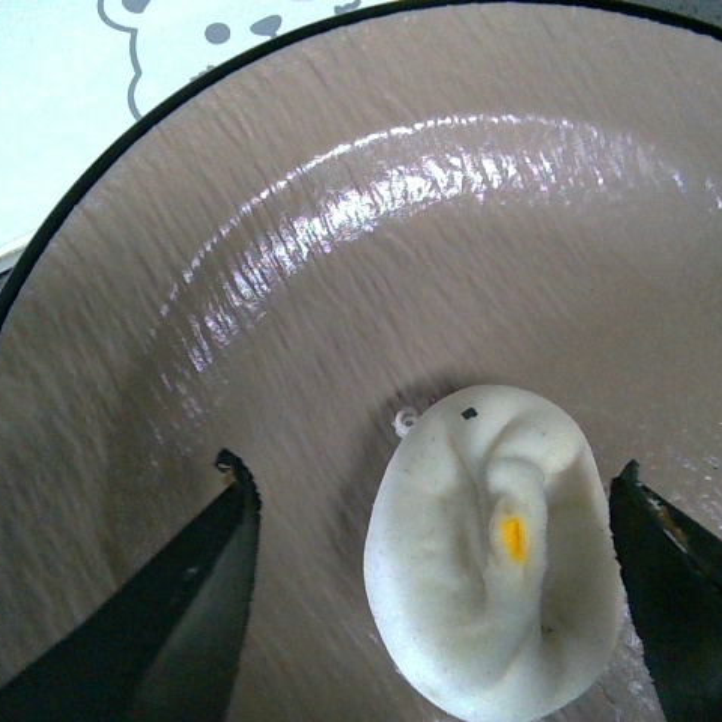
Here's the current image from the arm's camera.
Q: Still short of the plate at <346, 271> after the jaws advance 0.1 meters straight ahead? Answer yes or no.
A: No
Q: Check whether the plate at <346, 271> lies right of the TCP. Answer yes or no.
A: No
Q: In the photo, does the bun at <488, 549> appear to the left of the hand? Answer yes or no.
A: No
